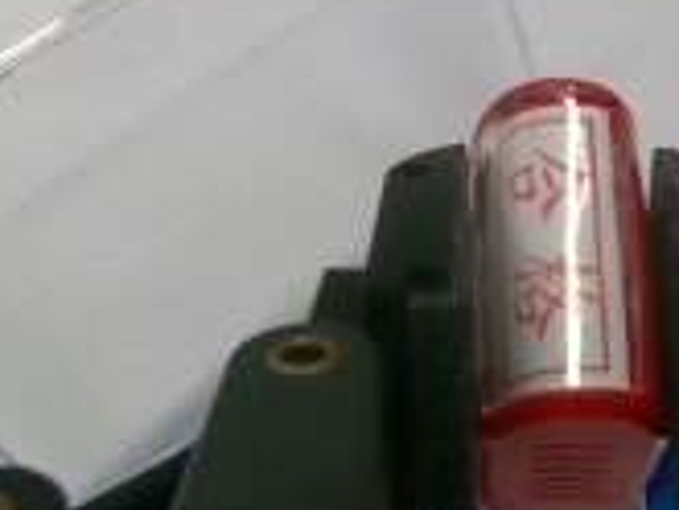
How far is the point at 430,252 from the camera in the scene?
0.090 meters

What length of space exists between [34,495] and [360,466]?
2.3cm

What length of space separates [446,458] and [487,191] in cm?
3.4

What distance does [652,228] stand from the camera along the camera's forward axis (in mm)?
102

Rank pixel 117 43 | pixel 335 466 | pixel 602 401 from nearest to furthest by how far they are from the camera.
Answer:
pixel 335 466
pixel 602 401
pixel 117 43

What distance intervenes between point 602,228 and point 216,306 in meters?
0.143

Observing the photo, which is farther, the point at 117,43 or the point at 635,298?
the point at 117,43

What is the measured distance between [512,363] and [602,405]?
0.035 feet

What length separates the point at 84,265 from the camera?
240 mm

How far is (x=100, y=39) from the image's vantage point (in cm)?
16.0

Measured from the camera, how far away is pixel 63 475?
21.1cm

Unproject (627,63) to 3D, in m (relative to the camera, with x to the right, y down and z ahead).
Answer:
(0.082, -0.055, 0.247)

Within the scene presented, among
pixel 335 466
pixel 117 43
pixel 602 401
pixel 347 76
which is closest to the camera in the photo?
pixel 335 466

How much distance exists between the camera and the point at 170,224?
240mm

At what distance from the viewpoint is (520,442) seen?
0.312 feet

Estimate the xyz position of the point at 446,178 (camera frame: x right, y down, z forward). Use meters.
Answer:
(0.013, -0.009, 0.105)

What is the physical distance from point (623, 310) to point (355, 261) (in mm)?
135

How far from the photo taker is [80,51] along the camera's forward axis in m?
0.160

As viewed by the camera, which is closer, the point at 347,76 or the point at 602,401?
the point at 602,401

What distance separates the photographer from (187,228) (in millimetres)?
238

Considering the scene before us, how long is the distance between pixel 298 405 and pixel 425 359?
0.015m

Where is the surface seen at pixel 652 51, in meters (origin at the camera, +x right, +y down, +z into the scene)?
(0.089, -0.059, 0.248)
